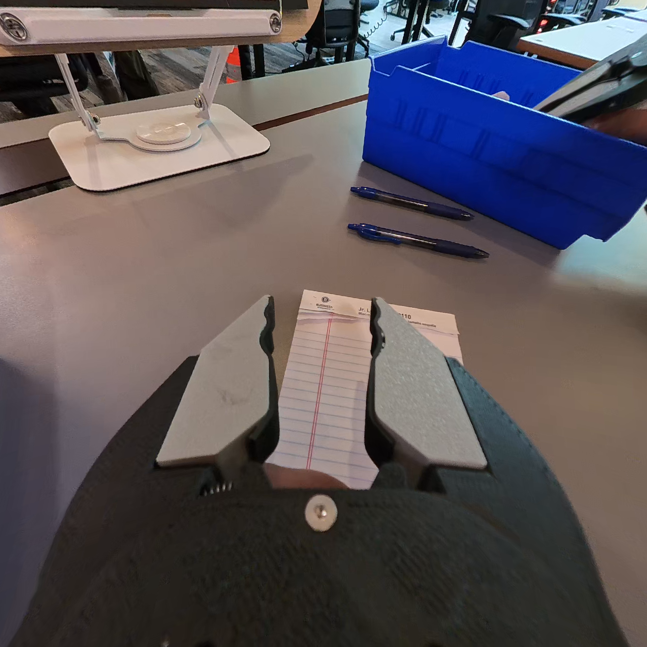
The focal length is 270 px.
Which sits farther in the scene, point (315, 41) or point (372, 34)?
point (372, 34)

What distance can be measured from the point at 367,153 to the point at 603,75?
0.755 ft

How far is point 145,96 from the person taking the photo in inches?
64.78

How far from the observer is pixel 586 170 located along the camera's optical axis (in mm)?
237

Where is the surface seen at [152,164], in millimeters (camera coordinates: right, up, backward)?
(-194, 180, -307)

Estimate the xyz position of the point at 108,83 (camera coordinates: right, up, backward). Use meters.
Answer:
(-1.343, 1.497, -1.692)

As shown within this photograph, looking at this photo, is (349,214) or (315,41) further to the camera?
(315,41)

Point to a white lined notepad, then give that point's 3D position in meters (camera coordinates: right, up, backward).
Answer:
[325, 385], at (0.001, -0.042, -0.184)

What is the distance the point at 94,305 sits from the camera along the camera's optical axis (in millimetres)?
202

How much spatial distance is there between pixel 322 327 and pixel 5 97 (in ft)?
6.55

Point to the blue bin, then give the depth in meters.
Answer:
(490, 164), 0.279 meters

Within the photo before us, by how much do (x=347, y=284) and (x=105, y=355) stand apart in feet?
0.61

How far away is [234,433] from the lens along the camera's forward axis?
6.7cm

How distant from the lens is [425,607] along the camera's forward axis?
0.04m

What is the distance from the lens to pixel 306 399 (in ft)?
0.58

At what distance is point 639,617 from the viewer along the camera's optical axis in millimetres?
133

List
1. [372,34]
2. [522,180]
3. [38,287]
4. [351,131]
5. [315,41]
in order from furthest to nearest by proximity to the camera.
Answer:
[372,34], [315,41], [351,131], [522,180], [38,287]

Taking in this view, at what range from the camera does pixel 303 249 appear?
259 mm

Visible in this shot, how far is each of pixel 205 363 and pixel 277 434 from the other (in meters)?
0.03
